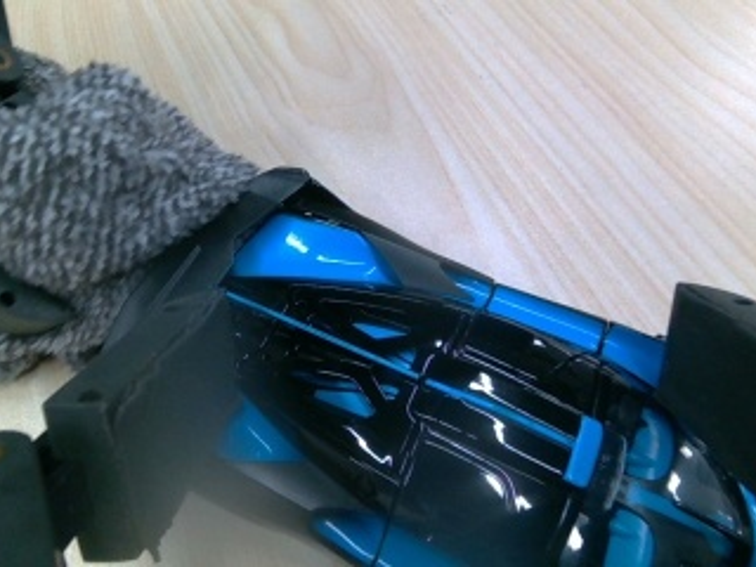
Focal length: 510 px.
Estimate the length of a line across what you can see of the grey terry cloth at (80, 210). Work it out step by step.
True size ~ 5.8 cm
Edges: (80, 72), (80, 353)
Size in the image = 353 - 72 = 281 px
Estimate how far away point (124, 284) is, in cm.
10.7
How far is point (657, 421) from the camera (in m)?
0.087
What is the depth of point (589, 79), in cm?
17.4
